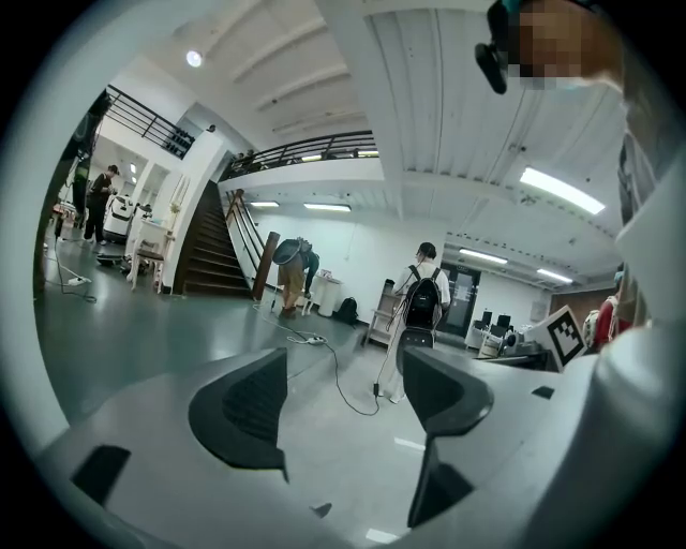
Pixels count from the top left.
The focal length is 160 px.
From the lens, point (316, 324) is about 2.46 metres away.
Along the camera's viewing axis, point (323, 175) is 2.61 metres out.
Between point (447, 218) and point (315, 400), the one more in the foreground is point (315, 400).
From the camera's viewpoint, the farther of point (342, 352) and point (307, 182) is point (307, 182).
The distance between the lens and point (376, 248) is 3.39 metres.
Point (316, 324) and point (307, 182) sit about 2.59 metres from each other.
